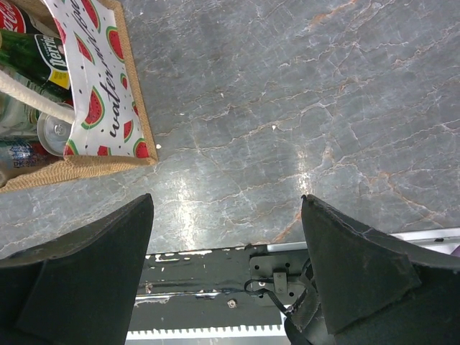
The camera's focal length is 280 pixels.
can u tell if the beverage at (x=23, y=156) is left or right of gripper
left
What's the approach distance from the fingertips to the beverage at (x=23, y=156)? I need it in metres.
0.102 m
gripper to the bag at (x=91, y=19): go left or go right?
left
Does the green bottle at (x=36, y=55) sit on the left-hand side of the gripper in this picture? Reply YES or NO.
YES
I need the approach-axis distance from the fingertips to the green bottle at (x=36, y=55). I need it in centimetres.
15.7 cm
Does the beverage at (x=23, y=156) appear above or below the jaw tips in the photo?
above
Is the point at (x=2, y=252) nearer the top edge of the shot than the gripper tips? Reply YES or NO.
NO
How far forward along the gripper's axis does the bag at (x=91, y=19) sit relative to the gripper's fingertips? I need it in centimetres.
26.5 cm
